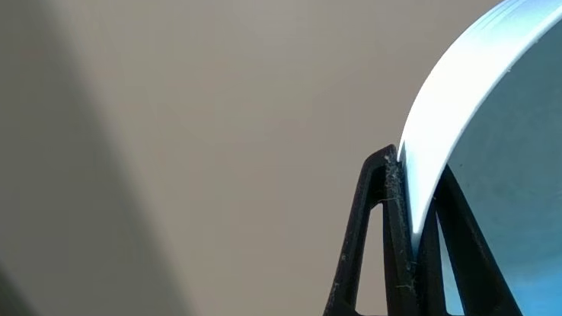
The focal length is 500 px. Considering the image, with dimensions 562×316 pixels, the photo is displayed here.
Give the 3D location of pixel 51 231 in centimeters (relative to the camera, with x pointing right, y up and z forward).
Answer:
(-8.9, -2.9, 21.0)

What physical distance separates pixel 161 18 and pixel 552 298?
0.555 feet

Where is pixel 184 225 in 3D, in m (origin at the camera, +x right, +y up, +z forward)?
(-0.041, -0.030, 0.222)

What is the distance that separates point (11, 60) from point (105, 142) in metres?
0.039

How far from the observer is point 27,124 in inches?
7.32

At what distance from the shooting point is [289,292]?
0.260m

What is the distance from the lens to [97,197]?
0.206 m

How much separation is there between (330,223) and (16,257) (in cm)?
13.1

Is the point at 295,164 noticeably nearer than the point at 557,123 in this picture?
No

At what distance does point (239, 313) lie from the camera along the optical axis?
10.21 inches

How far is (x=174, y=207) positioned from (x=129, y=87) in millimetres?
55

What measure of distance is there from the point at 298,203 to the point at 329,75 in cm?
6.3

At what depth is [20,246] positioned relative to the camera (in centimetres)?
21.1

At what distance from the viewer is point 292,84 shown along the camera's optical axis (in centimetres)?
20.0

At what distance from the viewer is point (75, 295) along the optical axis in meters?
0.230

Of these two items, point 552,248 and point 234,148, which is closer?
point 552,248

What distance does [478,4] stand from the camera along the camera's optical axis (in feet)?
0.651

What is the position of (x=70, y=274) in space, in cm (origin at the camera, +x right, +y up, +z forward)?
(-8.8, -5.0, 22.3)

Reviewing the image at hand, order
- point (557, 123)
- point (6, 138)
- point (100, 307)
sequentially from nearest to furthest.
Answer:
point (557, 123) → point (6, 138) → point (100, 307)

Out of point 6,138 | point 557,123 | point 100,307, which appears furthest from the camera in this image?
point 100,307

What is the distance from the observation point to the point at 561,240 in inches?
6.60

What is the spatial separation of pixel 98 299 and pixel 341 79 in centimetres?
14.5

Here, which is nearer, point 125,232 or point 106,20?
point 106,20
